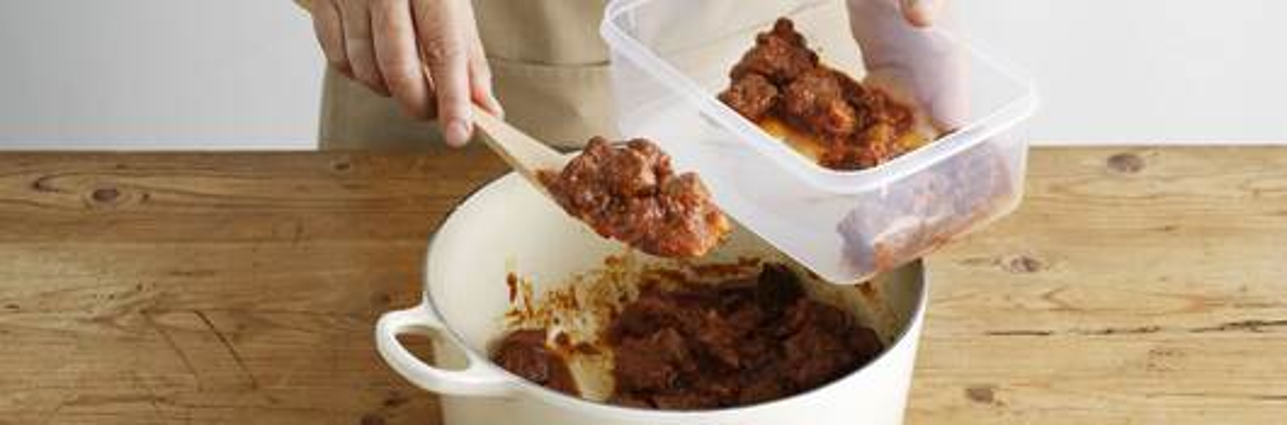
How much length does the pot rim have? 0.21 m
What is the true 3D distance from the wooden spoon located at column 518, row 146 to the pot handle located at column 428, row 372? 0.17 m
